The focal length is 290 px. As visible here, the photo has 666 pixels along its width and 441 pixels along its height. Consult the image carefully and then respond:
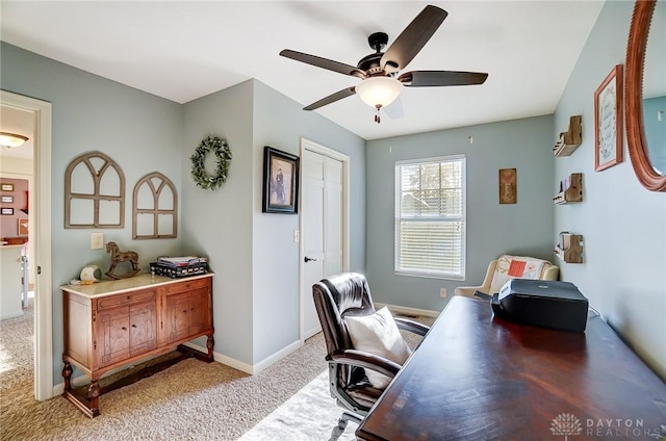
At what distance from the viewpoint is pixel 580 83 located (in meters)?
2.08

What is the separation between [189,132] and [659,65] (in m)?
3.23

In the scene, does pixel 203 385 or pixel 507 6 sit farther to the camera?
pixel 203 385

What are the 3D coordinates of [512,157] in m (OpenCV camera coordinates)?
(2.14, -0.75, 3.49)

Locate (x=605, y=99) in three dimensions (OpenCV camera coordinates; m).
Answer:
(1.38, -0.61, 1.49)

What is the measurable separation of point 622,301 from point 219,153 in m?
2.85

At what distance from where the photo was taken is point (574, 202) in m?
2.08

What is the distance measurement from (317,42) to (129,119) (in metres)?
1.88

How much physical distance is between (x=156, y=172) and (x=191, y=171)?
0.33 m

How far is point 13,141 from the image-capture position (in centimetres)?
328

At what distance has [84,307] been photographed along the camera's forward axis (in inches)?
80.0

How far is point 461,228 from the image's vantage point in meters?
3.80

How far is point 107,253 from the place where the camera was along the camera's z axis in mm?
2508

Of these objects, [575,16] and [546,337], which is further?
[575,16]

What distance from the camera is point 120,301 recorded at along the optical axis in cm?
212

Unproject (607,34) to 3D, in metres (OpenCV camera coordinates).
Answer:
(1.45, -0.98, 1.55)

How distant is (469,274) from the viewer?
3723 mm

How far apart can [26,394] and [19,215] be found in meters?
5.32

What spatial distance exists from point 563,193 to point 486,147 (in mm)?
1675

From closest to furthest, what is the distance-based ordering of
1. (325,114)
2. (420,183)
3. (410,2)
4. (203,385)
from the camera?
(410,2)
(203,385)
(325,114)
(420,183)

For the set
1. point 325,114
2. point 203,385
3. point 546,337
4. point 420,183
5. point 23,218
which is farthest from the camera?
point 23,218

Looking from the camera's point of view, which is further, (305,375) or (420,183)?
(420,183)

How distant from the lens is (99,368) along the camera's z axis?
201 cm
